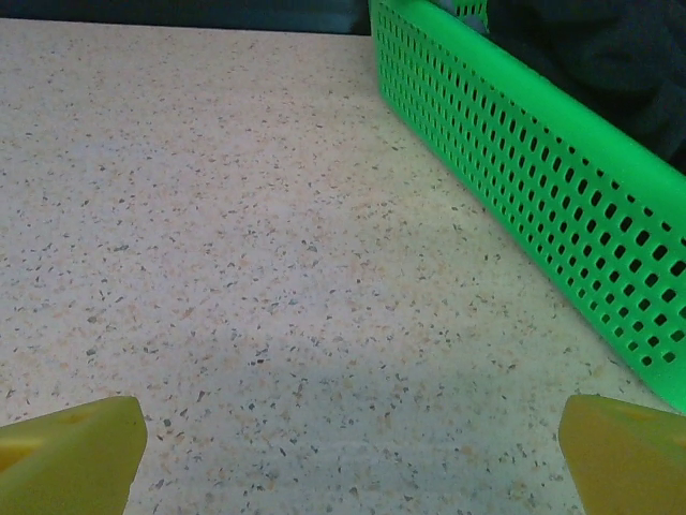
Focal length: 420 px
Of the spot at [161, 17] and the spot at [9, 307], the camera is farther from the spot at [161, 17].
Checking the spot at [304, 216] against the spot at [661, 92], the farther from the camera turns out to be the spot at [304, 216].
Measured from the camera, the spot at [280, 381] is 17.8 centimeters away.
The depth of the spot at [233, 378] is 17.8 centimeters.
Measured from the camera, the spot at [534, 391] is 17.9 centimeters away.
In the real scene, the spot at [233, 378] and the spot at [161, 17] are separated by 38.2 centimeters, point to point.
